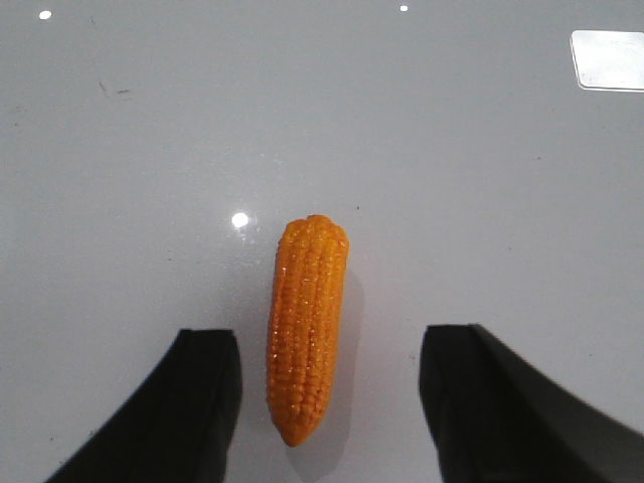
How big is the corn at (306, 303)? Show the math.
Physical size: about 13.6 cm
Endpoints: (291, 445), (316, 216)
Apparent size = sqrt((316 - 291)^2 + (445 - 216)^2) = 230 px
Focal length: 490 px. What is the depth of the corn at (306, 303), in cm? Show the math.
Depth = focal length * physical size / apparent size = 490 * 13.6 / 230 = 29.0 cm
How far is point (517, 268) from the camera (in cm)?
33.7
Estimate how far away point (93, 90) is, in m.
0.44
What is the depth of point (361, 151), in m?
0.39
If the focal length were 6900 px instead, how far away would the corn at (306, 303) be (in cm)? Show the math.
Depth = focal length * physical size / apparent size = 6900 * 13.6 / 230 = 408.0 cm
